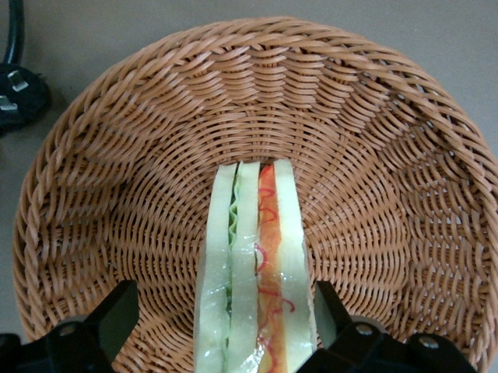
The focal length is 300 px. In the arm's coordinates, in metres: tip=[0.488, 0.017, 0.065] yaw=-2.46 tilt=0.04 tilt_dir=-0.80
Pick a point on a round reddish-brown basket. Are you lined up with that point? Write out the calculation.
Round reddish-brown basket: at (397, 170)
Where the gripper would land: (228, 287)
Gap right in the image ≈ 0.111 m
Gap up in the image ≈ 0.059 m
Image right, in the arm's axes = (cos(yaw), sin(yaw)) = (cos(-2.46), sin(-2.46)) = (-0.777, -0.630)
Image up, in the arm's axes = (-sin(yaw), cos(yaw)) = (0.630, -0.777)
Move = gap right * image right + gap up * image up = 0.111 * (-0.777, -0.630) + 0.059 * (0.630, -0.777) = (-0.049, -0.116) m
Target = tip + move = (0.488, 0.017) + (-0.049, -0.116) = (0.439, -0.099) m
Distance to move = sqrt((-0.049)^2 + (-0.116)^2) = 0.126 m
Lined up (within 0.02 m)? 0.126 >= 0.02, so no
